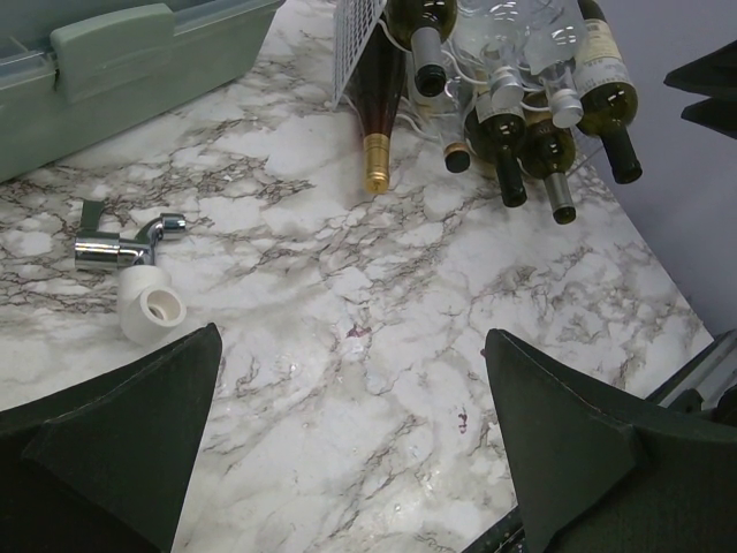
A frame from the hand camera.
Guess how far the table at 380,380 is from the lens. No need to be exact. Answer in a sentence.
Its depth is about 16 in.
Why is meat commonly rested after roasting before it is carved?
Resting allows the meat to retain more of its juices when it is carved.
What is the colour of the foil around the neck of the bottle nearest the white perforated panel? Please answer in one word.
Gold.
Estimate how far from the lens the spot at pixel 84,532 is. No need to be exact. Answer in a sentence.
It's 3 in away.
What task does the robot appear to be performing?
The gripper appears to be open above a marbled surface, possibly preparing to pick up or place an item near the bottle rack.
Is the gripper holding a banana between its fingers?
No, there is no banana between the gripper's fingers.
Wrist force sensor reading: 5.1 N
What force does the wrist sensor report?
The wrist sensor reports a force of 5.1 N.
